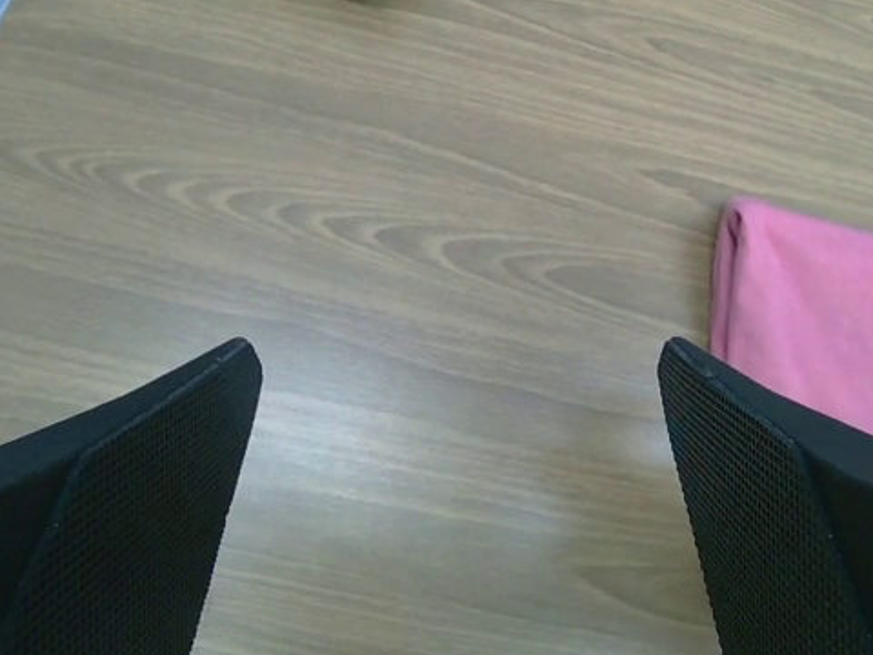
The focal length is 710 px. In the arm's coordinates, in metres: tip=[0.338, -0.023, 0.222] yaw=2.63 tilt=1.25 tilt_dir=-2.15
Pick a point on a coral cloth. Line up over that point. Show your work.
Coral cloth: at (830, 312)
Going straight down, the gripper lands at: (388, 459)
Gap right in the image ≈ 0.230 m
Gap up in the image ≈ 0.078 m
Image right, in the arm's axes = (cos(yaw), sin(yaw)) = (cos(2.63), sin(2.63)) = (-0.872, 0.490)
Image up, in the arm's axes = (-sin(yaw), cos(yaw)) = (-0.490, -0.872)
Move = gap right * image right + gap up * image up = 0.230 * (-0.872, 0.490) + 0.078 * (-0.490, -0.872) = (-0.239, 0.045) m
New position = tip + move = (0.338, -0.023) + (-0.239, 0.045) = (0.099, 0.022) m
Distance to move = sqrt((-0.239)^2 + 0.045^2) = 0.243 m
Lined up before moving (within 0.02 m)? 0.243 >= 0.02, so no
